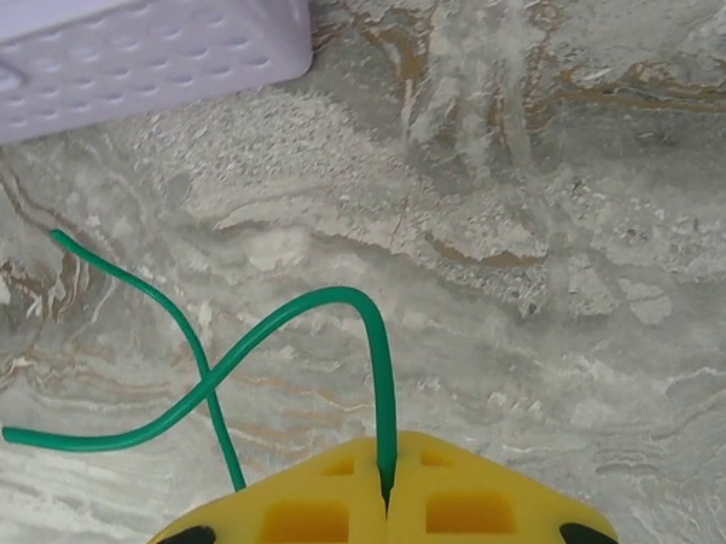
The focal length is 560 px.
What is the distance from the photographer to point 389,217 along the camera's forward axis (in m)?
0.194

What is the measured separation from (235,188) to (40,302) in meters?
0.097

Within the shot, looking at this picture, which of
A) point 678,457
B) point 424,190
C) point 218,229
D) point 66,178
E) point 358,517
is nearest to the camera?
point 358,517

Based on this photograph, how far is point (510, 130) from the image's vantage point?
0.185 m

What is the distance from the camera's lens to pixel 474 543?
0.061m

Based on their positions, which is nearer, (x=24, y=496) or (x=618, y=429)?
(x=618, y=429)

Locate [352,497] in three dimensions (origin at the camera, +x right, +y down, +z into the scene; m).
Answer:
(-0.001, 0.029, 0.071)

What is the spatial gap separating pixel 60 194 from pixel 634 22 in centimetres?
23.0

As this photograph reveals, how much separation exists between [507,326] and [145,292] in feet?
0.446

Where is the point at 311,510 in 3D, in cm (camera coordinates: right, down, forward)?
(-0.7, 3.1, 7.3)

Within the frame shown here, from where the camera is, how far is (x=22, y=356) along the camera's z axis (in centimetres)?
23.0

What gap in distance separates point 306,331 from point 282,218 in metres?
0.042

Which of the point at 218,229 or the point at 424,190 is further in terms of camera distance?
the point at 218,229

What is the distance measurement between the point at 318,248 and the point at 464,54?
8.6 centimetres

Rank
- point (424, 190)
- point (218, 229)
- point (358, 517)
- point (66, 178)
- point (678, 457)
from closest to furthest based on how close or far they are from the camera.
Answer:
point (358, 517)
point (678, 457)
point (424, 190)
point (218, 229)
point (66, 178)

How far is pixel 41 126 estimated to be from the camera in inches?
8.77

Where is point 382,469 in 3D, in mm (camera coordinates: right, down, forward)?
(3, 28, 79)

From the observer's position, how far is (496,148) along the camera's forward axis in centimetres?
18.6

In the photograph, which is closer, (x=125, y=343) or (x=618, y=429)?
(x=618, y=429)

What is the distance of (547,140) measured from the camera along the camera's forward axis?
0.182 meters

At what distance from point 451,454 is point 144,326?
16.5cm

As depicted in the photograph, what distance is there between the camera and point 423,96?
0.195 metres

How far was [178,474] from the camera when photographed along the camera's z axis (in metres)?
0.204
